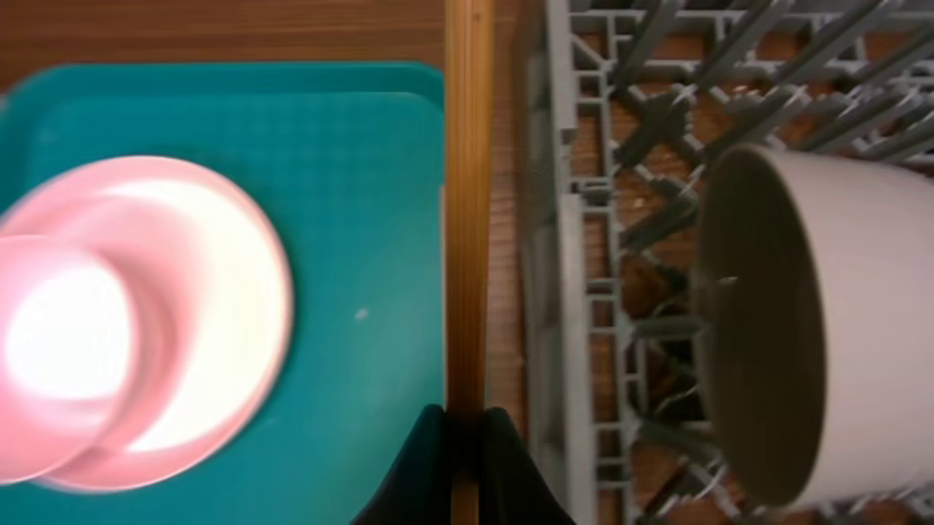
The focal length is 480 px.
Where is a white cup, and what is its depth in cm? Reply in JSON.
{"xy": [815, 271], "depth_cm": 10.8}
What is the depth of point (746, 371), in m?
0.174
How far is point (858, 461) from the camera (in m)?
0.112
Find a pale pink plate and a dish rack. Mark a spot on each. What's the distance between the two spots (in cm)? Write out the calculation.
Pale pink plate: at (151, 210), depth ≈ 28.3 cm
Dish rack: at (660, 80), depth ≈ 30.4 cm
Difference in the image plane ≈ 32.7 cm
Depth difference = 30.4 - 28.3 = 2.1 cm
Distance = √(difference in the image plane² + depth difference²) = √(32.7² + 2.1²) = 32.8 cm
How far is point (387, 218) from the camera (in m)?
0.294
